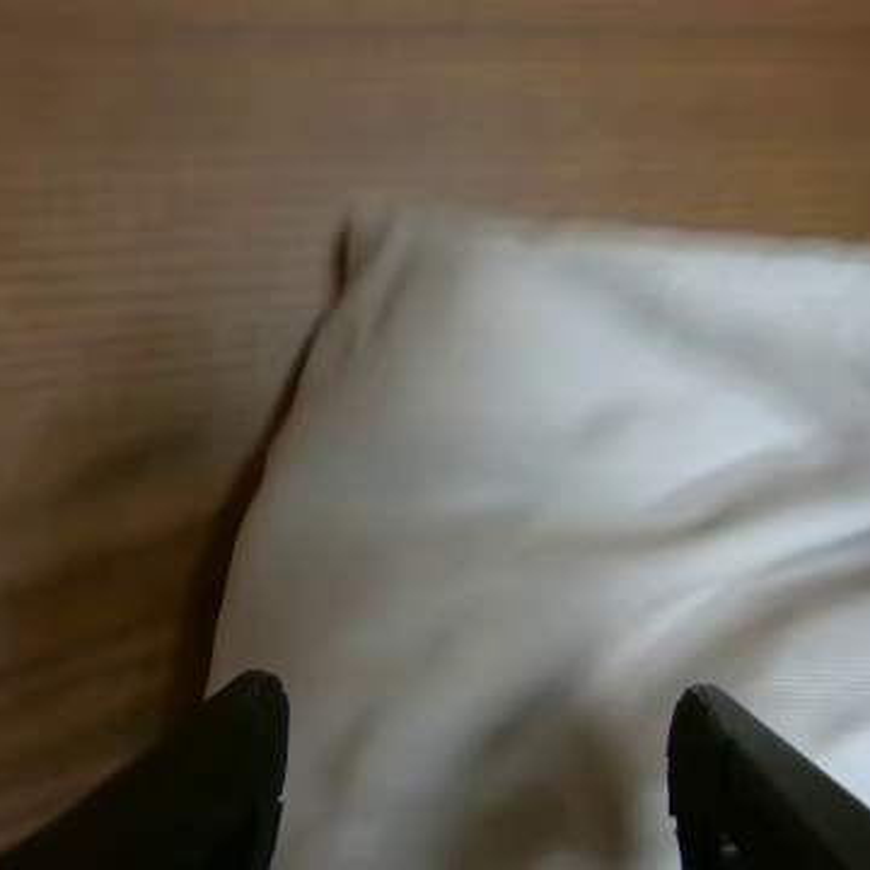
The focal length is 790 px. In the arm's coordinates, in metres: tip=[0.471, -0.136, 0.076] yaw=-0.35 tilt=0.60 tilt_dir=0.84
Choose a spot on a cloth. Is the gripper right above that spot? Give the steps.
Cloth: at (673, 460)
Where the gripper would land: (386, 620)
Offset right in the image ≈ 0.073 m
Offset up in the image ≈ 0.038 m
Image right, in the arm's axes = (cos(yaw), sin(yaw)) = (cos(-0.35), sin(-0.35)) = (0.939, -0.343)
Image up, in the arm's axes = (-sin(yaw), cos(yaw)) = (0.343, 0.939)
Move = offset right × image right + offset up × image up = 0.073 × (0.939, -0.343) + 0.038 × (0.343, 0.939) = (0.082, 0.011) m
Goal = tip + move = (0.471, -0.136) + (0.082, 0.011) = (0.553, -0.125) m
Length of the move = √(0.082² + 0.011²) = 0.083 m
Lined up (within 0.02 m)? 0.083 ≥ 0.02, so no
